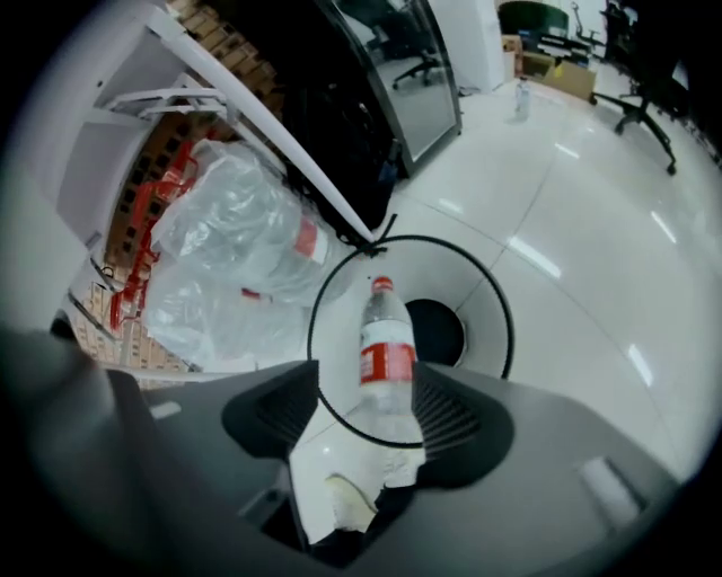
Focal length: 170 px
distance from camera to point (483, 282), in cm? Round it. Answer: 37
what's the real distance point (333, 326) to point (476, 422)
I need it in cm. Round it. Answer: 50
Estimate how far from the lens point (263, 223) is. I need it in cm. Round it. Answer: 26
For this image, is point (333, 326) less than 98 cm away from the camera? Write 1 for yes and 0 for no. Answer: 1
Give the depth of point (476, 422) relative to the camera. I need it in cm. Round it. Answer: 4
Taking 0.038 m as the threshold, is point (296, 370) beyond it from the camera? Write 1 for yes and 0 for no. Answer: 1
